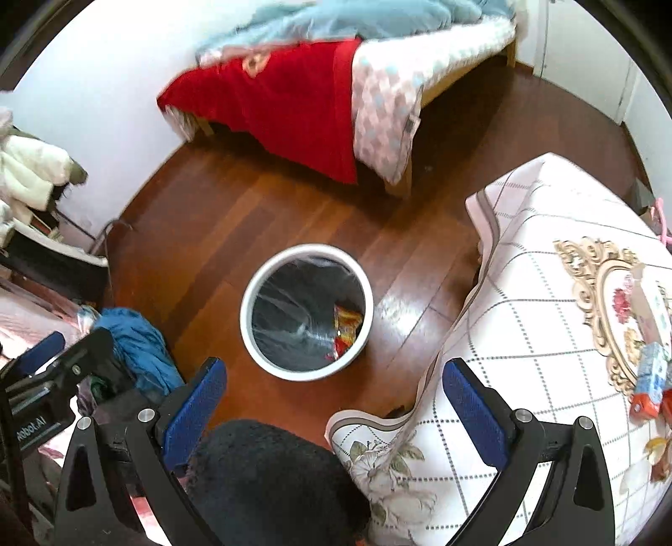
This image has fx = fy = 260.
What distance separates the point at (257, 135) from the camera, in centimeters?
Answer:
83.7
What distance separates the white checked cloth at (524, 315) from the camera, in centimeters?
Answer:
19.8
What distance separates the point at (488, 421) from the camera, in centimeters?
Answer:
6.6
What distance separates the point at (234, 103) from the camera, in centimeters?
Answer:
75.1
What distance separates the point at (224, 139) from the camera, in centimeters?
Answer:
123.4
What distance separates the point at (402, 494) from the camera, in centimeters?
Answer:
16.4
